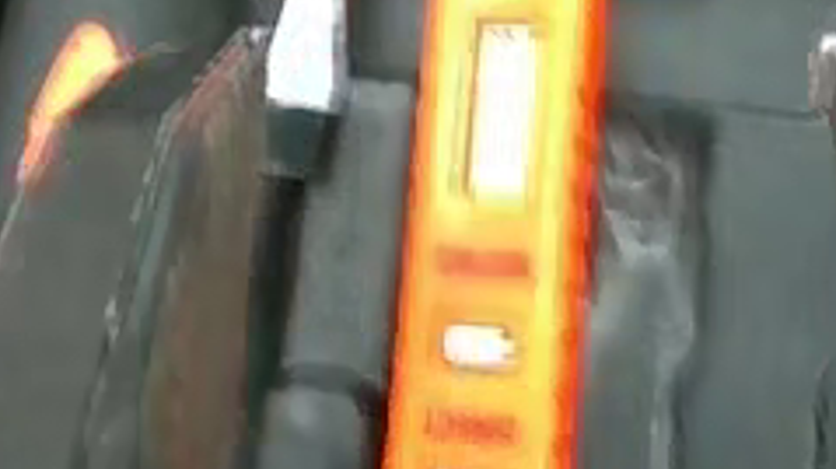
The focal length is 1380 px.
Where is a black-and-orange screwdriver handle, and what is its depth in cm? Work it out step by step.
Location: (484, 400)
Opposite edges: (423, 55), (600, 71)
Size in pixels = sqrt((600 - 423)^2 + (71 - 55)^2) = 178 px
True size: about 1.9 cm
Depth = focal length * true size / size in pixels = 1380 * 1.9 / 178 = 14.7 cm
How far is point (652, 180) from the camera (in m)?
0.153
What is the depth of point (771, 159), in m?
0.152
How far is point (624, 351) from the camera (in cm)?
14.8
